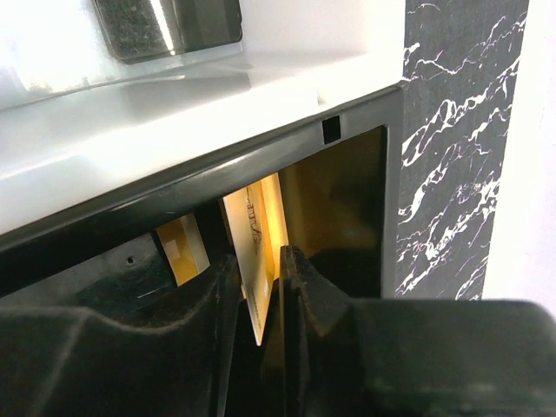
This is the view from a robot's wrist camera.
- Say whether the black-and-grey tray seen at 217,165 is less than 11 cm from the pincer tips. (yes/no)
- yes
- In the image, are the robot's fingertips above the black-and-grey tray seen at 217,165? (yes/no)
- No.
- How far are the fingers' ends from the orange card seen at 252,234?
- The orange card seen at 252,234 is located 0.3 in from the end effector's fingertips.
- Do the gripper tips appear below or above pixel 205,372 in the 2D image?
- In the 2D image, the gripper tips are above pixel 205,372.
